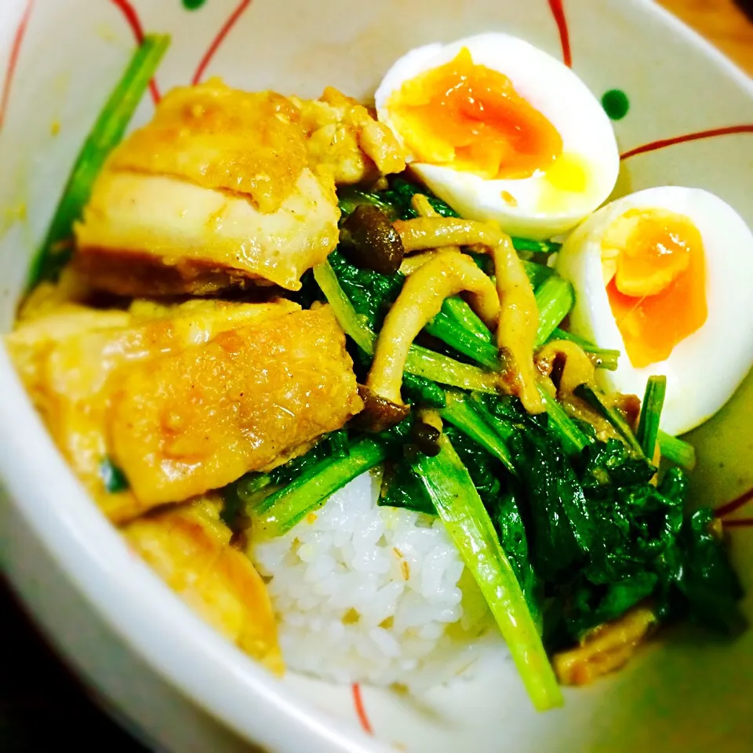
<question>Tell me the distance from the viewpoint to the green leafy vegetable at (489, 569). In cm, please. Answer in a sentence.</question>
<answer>That's 22.0cm.</answer>
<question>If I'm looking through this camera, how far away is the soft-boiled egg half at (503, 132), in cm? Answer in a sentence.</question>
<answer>It's about 25.5cm away.</answer>
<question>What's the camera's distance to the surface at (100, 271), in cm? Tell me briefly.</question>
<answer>About 17.6cm from the camera.</answer>
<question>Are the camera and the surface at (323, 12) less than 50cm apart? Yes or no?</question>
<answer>yes</answer>
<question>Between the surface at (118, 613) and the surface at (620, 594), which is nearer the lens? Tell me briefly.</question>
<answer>Looks like the surface at (118, 613).</answer>
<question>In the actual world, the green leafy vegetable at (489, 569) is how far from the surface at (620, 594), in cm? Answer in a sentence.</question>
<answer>The distance is about 3.1cm.</answer>
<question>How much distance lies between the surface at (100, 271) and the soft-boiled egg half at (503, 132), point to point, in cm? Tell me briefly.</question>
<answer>Estimated: 11.9cm.</answer>
